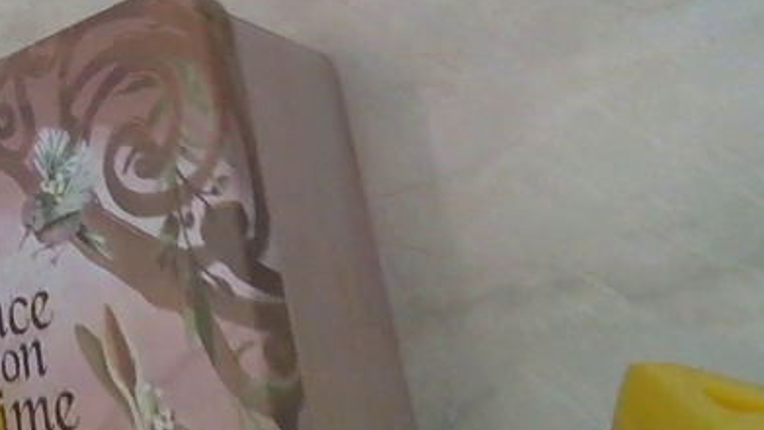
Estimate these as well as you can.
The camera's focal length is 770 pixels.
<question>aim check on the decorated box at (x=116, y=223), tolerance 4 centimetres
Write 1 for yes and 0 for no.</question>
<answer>0</answer>
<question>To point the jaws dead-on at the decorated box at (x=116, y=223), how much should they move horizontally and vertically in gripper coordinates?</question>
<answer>left 4.9 centimetres, down 4.3 centimetres</answer>
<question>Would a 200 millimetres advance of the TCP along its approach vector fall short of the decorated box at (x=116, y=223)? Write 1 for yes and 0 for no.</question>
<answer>0</answer>
